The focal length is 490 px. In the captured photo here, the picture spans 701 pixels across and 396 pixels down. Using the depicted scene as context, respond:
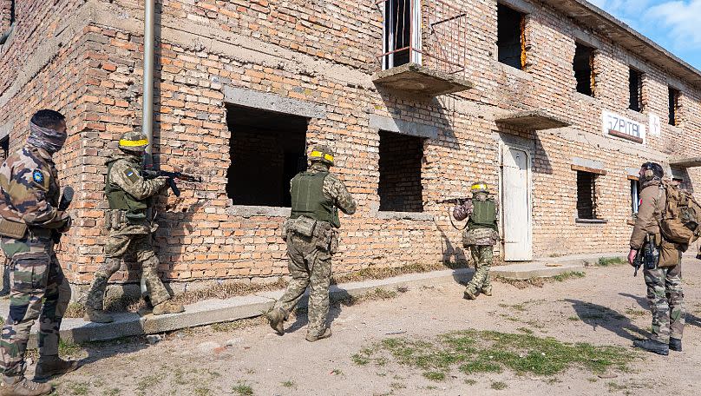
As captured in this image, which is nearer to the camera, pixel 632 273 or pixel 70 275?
pixel 70 275

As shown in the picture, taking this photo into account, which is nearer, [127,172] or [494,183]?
[127,172]

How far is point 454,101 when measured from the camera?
859 cm

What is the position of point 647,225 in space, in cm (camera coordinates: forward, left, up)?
(450, -273, -25)

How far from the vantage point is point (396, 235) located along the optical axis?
25.1 ft

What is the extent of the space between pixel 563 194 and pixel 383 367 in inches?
323

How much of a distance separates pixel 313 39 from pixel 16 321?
198 inches

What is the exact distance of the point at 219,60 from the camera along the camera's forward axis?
233 inches

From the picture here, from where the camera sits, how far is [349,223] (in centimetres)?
701

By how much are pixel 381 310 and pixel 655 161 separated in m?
11.4

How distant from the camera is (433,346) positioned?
4480 mm

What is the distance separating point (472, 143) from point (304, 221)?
16.5 ft

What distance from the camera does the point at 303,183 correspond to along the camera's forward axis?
4.79 meters

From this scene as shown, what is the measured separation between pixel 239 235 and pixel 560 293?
4.94 m

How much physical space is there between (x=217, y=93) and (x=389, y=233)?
3.30 m

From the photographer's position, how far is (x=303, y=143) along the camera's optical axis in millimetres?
11047

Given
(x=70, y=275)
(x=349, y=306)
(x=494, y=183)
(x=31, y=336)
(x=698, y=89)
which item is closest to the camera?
(x=31, y=336)

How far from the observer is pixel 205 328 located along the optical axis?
4.83 m

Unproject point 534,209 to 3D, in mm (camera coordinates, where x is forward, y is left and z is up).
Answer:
(9945, -3738, -237)

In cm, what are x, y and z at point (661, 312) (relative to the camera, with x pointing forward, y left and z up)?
(443, -281, -103)

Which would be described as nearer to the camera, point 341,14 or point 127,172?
point 127,172

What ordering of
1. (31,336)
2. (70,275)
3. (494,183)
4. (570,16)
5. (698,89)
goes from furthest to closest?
(698,89), (570,16), (494,183), (70,275), (31,336)

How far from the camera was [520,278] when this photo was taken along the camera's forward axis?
8125 millimetres
